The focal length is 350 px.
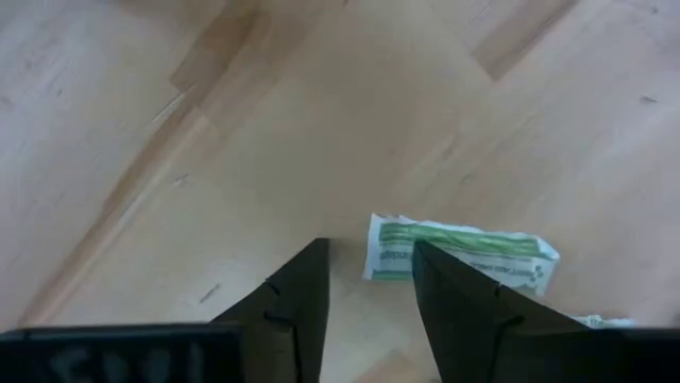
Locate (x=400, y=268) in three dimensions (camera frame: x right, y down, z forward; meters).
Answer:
(0.018, 0.023, 0.110)

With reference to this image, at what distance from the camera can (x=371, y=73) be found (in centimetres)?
9.4

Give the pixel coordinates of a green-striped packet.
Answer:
(458,253)

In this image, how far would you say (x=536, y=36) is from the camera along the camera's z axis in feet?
0.296

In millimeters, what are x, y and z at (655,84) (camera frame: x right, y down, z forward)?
(85, -30, 93)

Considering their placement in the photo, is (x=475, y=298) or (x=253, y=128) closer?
(x=475, y=298)

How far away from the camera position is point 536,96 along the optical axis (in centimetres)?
9.4

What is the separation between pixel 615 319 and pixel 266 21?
14.3 cm

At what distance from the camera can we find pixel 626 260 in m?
0.107

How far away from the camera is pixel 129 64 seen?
3.70 inches

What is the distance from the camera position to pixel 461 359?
74 millimetres

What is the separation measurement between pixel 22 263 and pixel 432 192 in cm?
13.4

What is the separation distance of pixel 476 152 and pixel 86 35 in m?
0.113

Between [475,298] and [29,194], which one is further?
[29,194]

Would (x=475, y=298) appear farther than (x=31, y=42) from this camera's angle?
No

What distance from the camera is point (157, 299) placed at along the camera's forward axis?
11.4cm

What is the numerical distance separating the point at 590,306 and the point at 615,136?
2.19 inches

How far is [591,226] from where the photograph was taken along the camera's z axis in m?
0.105
